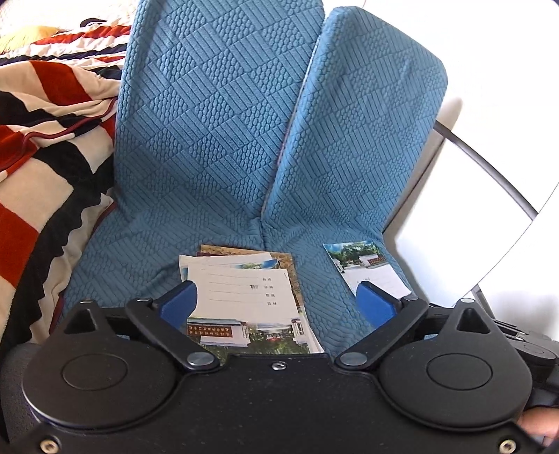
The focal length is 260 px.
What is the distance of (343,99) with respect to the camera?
0.488 m

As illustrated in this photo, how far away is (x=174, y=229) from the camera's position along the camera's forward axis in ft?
1.706

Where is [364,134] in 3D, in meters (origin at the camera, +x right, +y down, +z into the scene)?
(0.196, -0.194, 0.548)

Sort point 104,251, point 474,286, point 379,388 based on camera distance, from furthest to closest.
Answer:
point 474,286 > point 104,251 > point 379,388

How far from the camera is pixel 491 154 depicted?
19.07 inches

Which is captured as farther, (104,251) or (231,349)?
(104,251)

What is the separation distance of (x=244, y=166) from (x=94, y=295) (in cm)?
40.0

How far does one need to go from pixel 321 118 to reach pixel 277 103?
3.74 inches

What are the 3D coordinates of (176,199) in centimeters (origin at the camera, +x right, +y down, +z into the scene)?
(-23.3, -4.5, 56.1)

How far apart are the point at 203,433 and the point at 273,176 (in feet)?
1.825

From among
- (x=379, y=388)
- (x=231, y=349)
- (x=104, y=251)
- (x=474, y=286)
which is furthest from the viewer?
(x=474, y=286)

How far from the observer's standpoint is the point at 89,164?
398 mm

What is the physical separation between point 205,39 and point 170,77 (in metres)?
0.100

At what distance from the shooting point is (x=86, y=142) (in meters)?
0.396

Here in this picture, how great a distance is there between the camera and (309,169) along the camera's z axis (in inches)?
22.39

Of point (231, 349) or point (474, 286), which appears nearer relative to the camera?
point (231, 349)

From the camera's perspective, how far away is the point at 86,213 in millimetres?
401

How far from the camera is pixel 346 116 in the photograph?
1.680 feet

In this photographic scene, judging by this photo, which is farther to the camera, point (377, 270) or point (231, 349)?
point (377, 270)

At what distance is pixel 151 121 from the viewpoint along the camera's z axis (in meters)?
0.455

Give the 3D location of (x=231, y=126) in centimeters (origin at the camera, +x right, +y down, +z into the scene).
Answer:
(-9.7, -18.9, 50.0)

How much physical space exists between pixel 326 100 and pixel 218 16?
0.273 m

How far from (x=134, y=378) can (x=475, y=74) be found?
870mm
